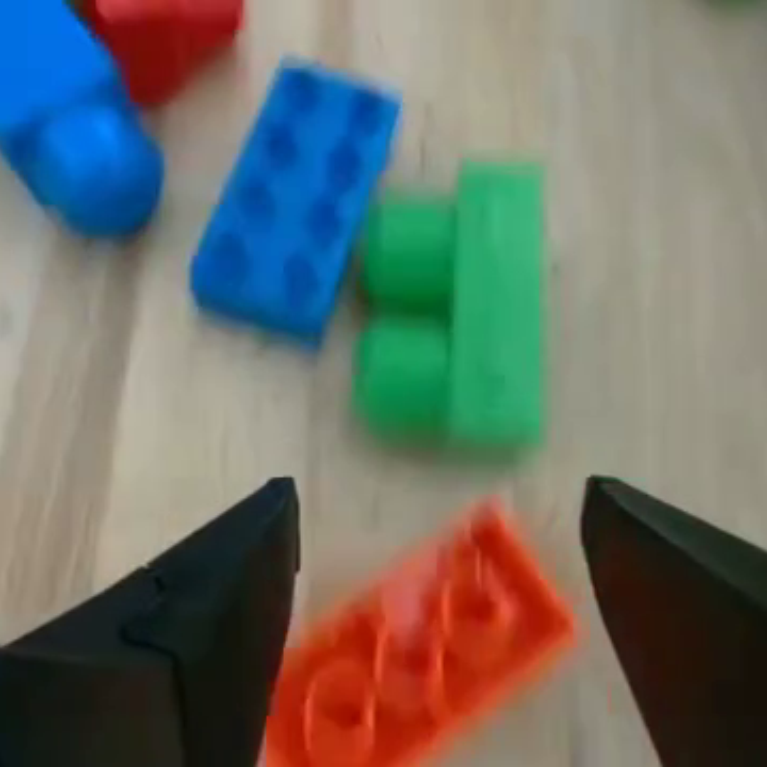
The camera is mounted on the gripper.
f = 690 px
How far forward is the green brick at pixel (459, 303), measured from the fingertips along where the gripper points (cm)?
4.5 centimeters.
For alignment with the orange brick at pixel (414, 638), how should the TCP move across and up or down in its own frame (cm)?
Left by 0.2 centimeters and down by 4.2 centimeters.
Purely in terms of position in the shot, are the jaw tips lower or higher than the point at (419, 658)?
Higher.
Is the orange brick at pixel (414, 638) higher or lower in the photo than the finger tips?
Lower.
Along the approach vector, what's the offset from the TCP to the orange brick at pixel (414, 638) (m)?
0.018 meters.
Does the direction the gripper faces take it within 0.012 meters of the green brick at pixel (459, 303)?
No.
